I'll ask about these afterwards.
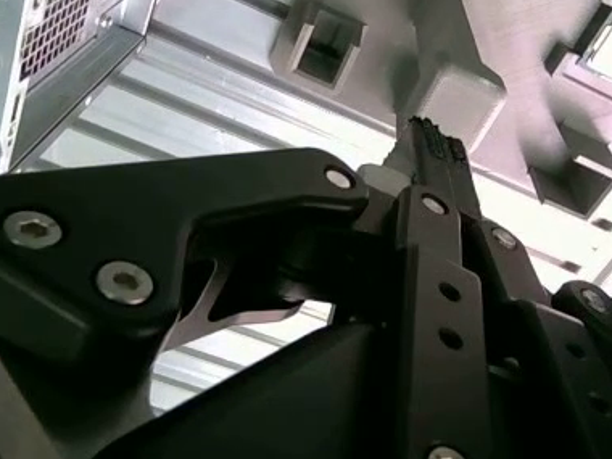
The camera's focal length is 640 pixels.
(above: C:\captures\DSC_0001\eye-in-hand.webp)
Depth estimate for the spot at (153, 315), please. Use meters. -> That's 0.075m.
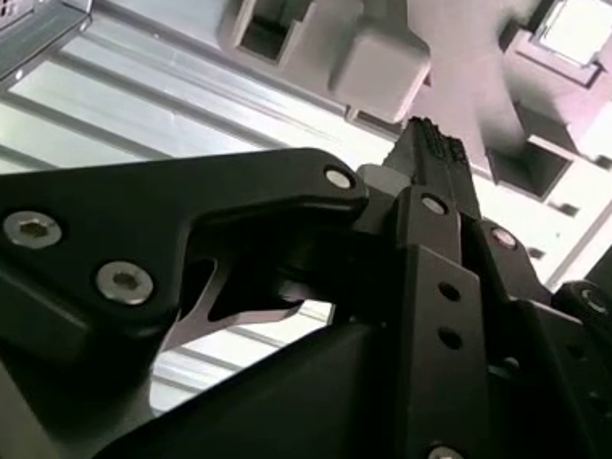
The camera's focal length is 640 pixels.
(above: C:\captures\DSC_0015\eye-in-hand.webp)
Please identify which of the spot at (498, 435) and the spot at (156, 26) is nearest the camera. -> The spot at (498, 435) is closest.
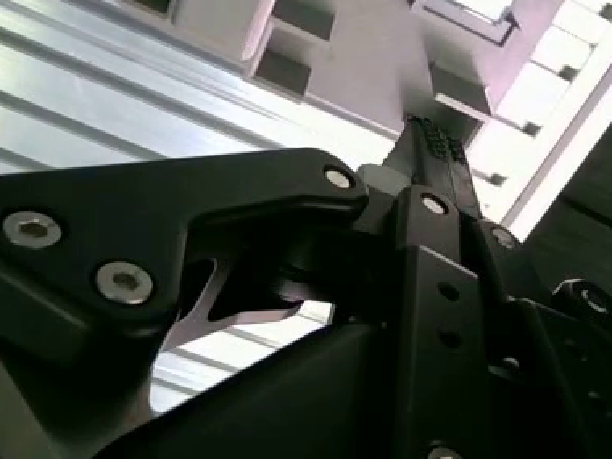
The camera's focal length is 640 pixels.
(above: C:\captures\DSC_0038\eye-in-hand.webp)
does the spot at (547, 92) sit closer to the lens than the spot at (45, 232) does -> No
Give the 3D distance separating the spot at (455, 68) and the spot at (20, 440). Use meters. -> Just about 0.320m.
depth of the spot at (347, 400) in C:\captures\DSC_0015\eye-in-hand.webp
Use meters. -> The spot at (347, 400) in C:\captures\DSC_0015\eye-in-hand.webp sits about 0.077m away.
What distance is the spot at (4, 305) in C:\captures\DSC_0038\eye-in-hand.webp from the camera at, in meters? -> I'd say 0.075m.
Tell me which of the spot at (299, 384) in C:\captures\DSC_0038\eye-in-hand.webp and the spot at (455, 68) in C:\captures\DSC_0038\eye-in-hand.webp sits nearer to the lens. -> Closer: the spot at (299, 384) in C:\captures\DSC_0038\eye-in-hand.webp
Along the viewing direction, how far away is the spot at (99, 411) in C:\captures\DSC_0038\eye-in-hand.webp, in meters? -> It's roughly 0.077m from the lens.
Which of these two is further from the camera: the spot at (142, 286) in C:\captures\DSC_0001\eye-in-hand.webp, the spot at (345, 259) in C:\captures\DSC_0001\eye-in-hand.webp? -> The spot at (345, 259) in C:\captures\DSC_0001\eye-in-hand.webp, by depth.
